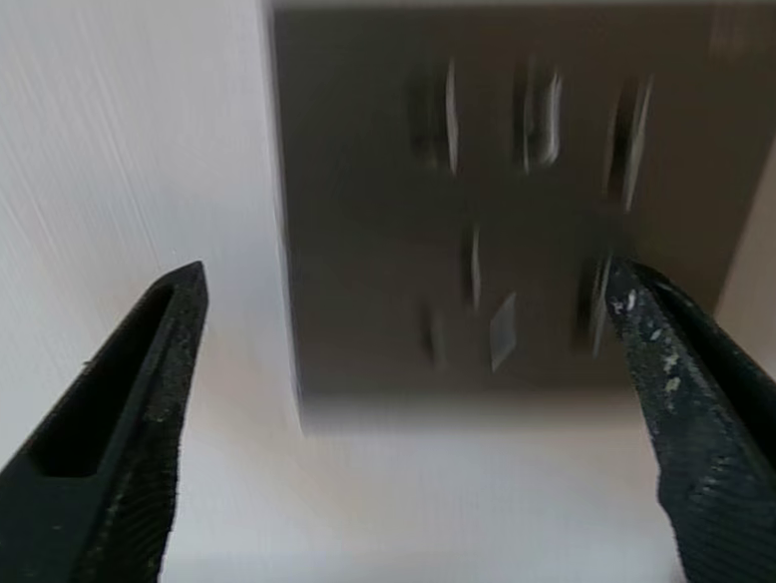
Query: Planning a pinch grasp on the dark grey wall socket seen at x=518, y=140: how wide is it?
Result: I'd estimate 9.5 cm.
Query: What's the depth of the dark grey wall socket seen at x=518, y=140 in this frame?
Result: Roughly 12.7 cm from the viewpoint.
